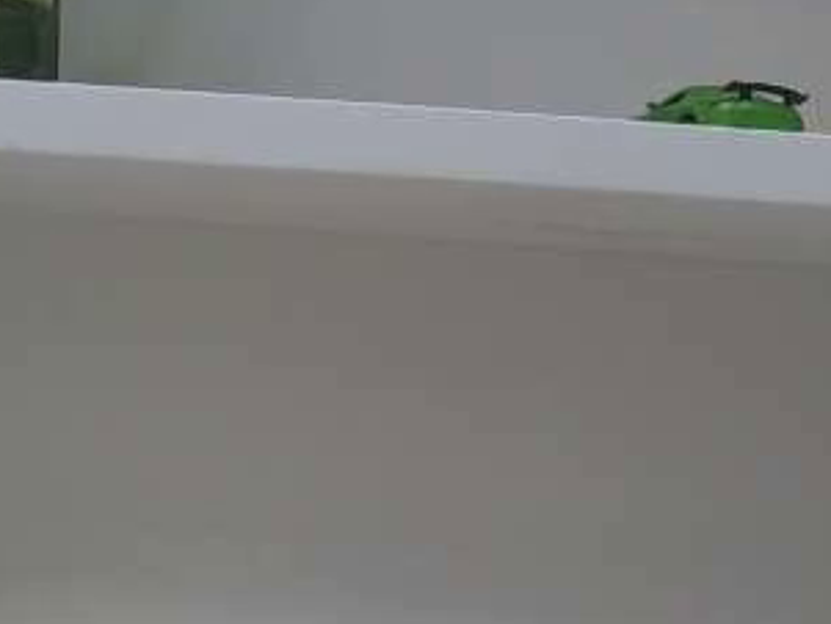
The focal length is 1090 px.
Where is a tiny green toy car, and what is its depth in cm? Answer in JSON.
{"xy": [741, 103], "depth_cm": 32.6}
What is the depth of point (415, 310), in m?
0.52
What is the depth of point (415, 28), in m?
0.50
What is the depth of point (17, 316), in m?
0.52
